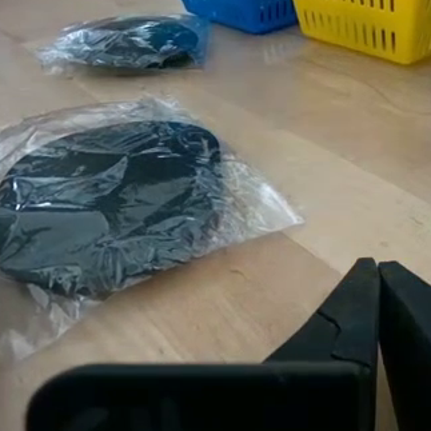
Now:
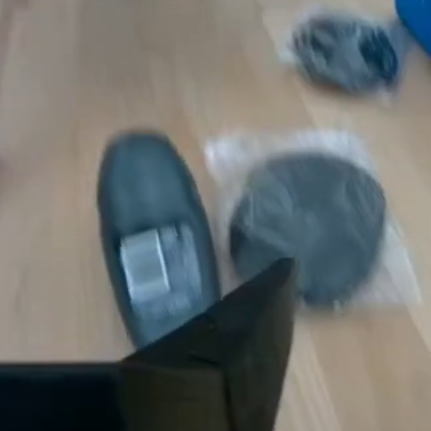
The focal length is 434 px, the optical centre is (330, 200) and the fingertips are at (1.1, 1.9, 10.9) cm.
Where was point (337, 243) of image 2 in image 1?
[155, 195]
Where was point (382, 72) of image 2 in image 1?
[180, 48]
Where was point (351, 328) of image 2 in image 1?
[210, 280]
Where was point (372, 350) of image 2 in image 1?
[245, 290]
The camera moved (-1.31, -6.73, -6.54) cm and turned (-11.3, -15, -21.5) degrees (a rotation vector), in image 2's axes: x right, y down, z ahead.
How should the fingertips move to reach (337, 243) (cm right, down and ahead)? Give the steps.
In image 1: (155, 195)
Lens distortion: small
With the camera's turn undone = (155, 195) rotated by (11.3, 15, 21.5) degrees = (300, 71)
Parallax in y = 71 - 243 = -172 px
Pixels from centre = 71 - 200 = -129 px
Depth = (focal length · move down - pixels from centre · move ahead) / parallax = (434 · (-6.73) - (-129) · (-6.54)) / (-172) = (-2920.82 - 843.66) / (-172) = -3764.48 / (-172) = 21.9 cm
Right of the camera = (x - centre x) · depth / focal length = (337 - 330) · 21.9 / 434 = 0.4 cm
Down from the camera = (y - centre y) · depth / focal length = (243 - 200) · 21.9 / 434 = 2.2 cm
From the fingertips = (right, down, depth) - fingertips = (0.4, 2.2, 21.9) - (1.1, 1.9, 10.9) = (-0.7, 0.3, 11.0) cm
Between the fingers? no
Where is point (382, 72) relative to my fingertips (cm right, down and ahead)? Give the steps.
In image 1: (180, 48)
Lens distortion: small
With the camera's turn undone = (180, 48) rotated by (11.3, 15, 21.5) degrees = (374, -74)
Parallax in y = -74 - 72 = -146 px
Pixels from centre = -74 - 200 = -274 px
Depth = (focal length · move down - pixels from centre · move ahead) / parallax = (434 · (-6.73) - (-274) · (-6.54)) / (-146) = (-2920.82 - 1791.96) / (-146) = -4712.78 / (-146) = 32.3 cm
Right of the camera = (x - centre x) · depth / focal length = (382 - 330) · 32.3 / 434 = 3.9 cm
Down from the camera = (y - centre y) · depth / focal length = (72 - 200) · 32.3 / 434 = -9.5 cm
From the fingertips = (right, down, depth) - fingertips = (3.9, -9.5, 32.3) - (1.1, 1.9, 10.9) = (2.8, -11.4, 21.4) cm
Between the fingers? no
